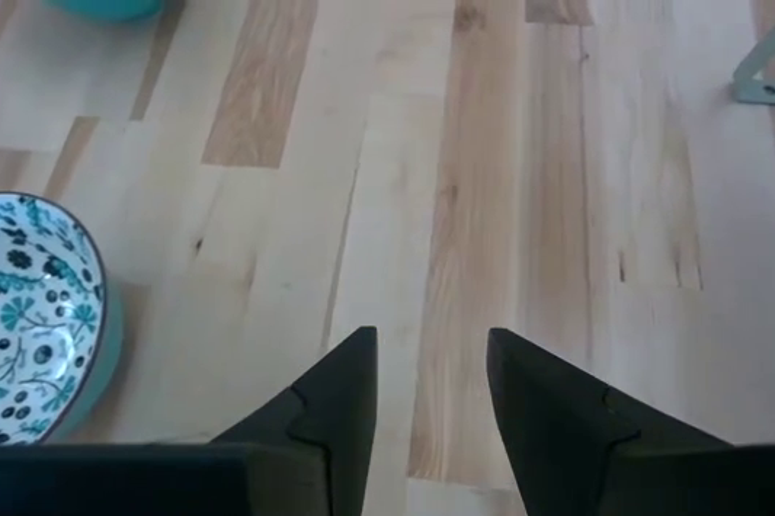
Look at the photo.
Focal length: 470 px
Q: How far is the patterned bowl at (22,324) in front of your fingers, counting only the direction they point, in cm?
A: 10.6 cm.
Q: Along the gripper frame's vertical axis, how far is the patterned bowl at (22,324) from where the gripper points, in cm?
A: Down 5.1 cm.
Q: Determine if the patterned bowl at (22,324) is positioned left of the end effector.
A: Yes.
